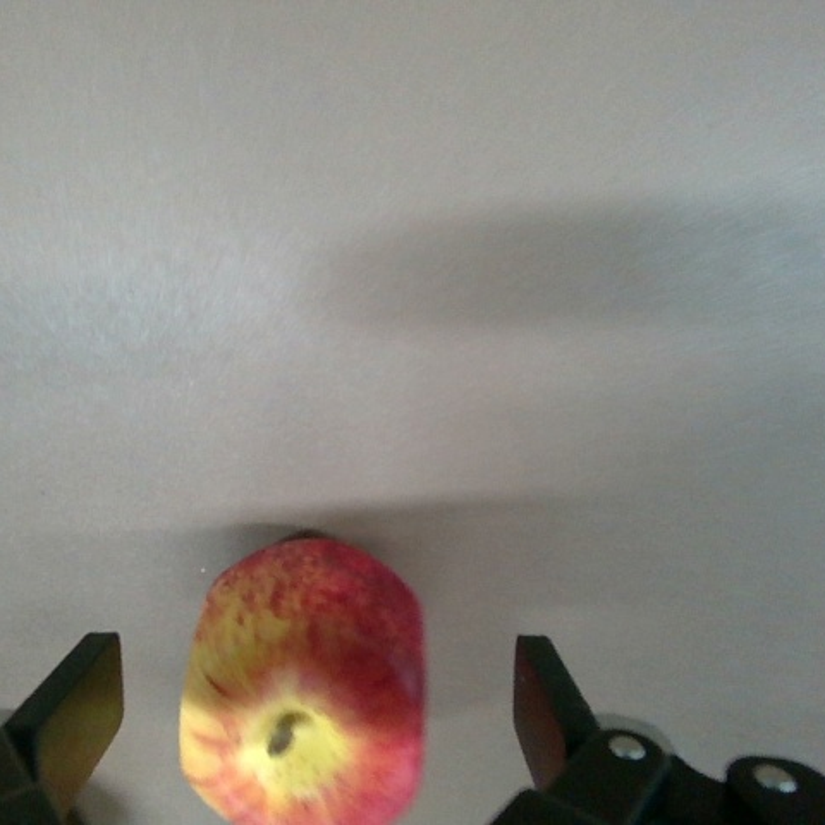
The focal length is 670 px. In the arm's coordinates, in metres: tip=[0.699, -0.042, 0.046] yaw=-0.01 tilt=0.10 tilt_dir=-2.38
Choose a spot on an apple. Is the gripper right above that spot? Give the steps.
Apple: pixel (306, 671)
Going straight down, the gripper lands at: (317, 671)
Gap right in the picture ≈ 0.000 m
Gap up in the picture ≈ 0.009 m
Picture right, in the arm's axes = (cos(yaw), sin(yaw)) = (cos(-0.01), sin(-0.01)) = (1.000, -0.010)
Picture up, in the arm's axes = (-sin(yaw), cos(yaw)) = (0.010, 1.000)
Move = gap right * picture right + gap up * picture up = 0.000 * (1.000, -0.010) + 0.009 * (0.010, 1.000) = (0.000, 0.009) m
New position = tip + move = (0.699, -0.042) + (0.000, 0.009) = (0.699, -0.033) m
Length of the move = sqrt(0.000^2 + 0.009^2) = 0.009 m
Lined up (within 0.02 m)? 0.009 < 0.02, so yes
